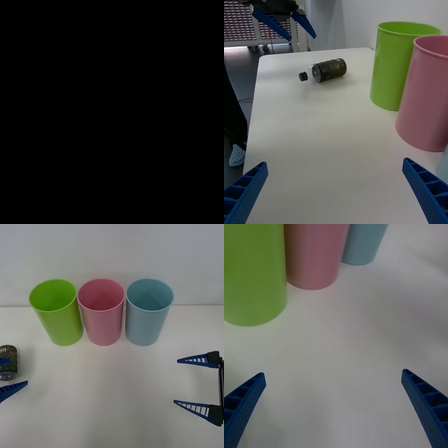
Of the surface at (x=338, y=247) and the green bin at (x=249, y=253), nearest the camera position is the green bin at (x=249, y=253).
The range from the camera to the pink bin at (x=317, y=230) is 0.308m.
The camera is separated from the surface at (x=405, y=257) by 0.575m.
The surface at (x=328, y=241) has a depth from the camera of 0.336m.
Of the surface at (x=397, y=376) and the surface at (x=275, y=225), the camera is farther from the surface at (x=397, y=376).
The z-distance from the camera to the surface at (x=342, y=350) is 0.370m.
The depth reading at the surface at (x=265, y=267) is 0.269m.
